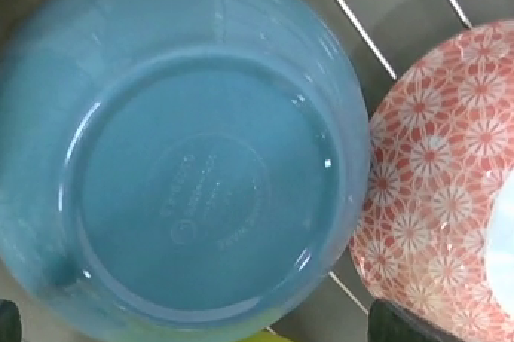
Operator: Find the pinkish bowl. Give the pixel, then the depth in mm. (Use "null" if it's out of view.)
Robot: (446,171), 175 mm
